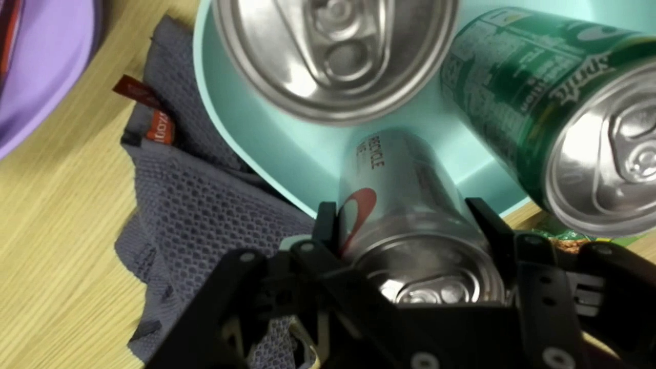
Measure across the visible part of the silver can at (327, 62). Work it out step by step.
Physical span ≈ 5.0 cm
Opposite edges: (233, 62), (441, 62)
Span in pixels = 441 - 233 = 208 px
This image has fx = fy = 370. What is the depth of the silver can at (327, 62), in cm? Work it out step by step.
Distance = focal length · physical span / span in pixels = 370 · 5.0 / 208 = 8.9 cm
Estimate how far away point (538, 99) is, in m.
0.107
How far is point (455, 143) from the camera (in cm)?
21.6
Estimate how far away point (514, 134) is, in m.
0.115
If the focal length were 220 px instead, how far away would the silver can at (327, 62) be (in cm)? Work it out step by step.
Distance = focal length · physical span / span in pixels = 220 · 5.0 / 208 = 5.3 cm
